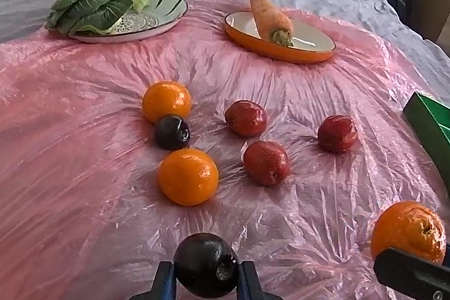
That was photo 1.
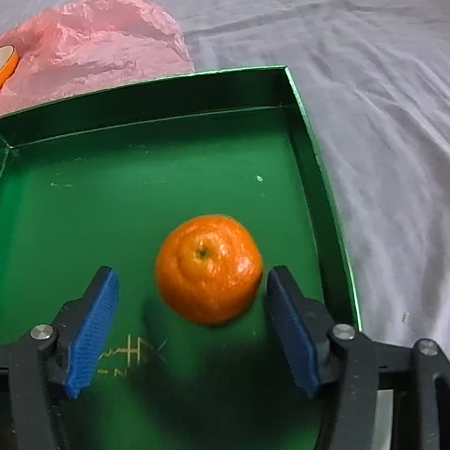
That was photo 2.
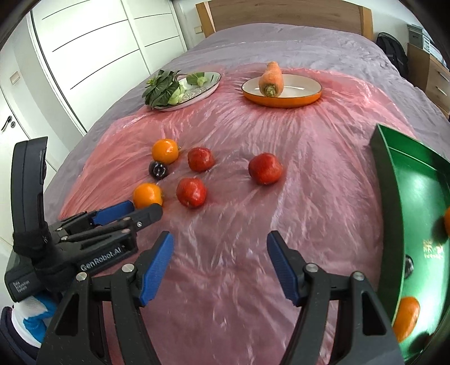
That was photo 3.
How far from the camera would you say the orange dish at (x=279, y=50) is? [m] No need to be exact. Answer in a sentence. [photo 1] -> The range from the camera to the orange dish at (x=279, y=50) is 0.34m.
